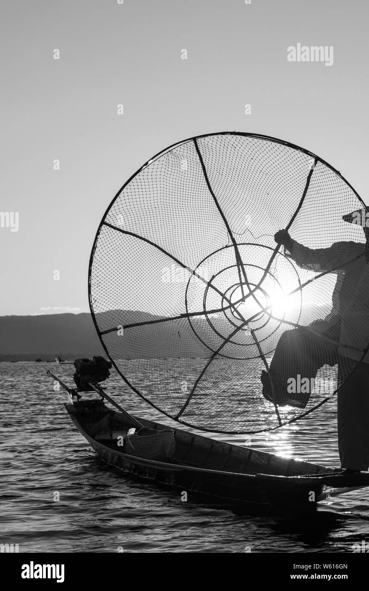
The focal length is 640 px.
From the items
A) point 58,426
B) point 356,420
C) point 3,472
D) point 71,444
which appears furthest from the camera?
point 58,426

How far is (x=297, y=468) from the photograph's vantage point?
10375mm

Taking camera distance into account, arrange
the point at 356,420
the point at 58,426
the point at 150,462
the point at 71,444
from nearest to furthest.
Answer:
the point at 356,420 → the point at 150,462 → the point at 71,444 → the point at 58,426

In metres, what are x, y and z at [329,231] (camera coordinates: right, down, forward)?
(1.96, -0.87, 8.66)

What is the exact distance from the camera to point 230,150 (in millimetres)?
8828

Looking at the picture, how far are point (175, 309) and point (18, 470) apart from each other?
6.78 meters

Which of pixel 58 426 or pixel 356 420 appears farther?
pixel 58 426

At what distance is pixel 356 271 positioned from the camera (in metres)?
8.06

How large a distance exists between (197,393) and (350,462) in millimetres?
2241

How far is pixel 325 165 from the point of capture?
8.11m

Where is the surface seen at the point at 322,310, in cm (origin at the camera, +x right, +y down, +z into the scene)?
(190, 20, 880)

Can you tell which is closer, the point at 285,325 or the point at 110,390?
the point at 285,325

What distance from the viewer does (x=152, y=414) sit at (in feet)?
76.9

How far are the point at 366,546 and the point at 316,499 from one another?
934 mm

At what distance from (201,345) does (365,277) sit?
8.84 feet

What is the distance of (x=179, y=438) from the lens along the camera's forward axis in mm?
12719

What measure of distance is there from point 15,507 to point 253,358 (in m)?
4.90

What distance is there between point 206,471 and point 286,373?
2608 mm

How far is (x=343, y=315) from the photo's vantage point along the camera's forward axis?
8094mm

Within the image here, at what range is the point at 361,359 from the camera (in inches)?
301

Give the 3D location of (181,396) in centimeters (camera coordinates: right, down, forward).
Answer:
(-4, 155, 979)

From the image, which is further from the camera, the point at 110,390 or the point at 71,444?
the point at 110,390

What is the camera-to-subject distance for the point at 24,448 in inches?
660
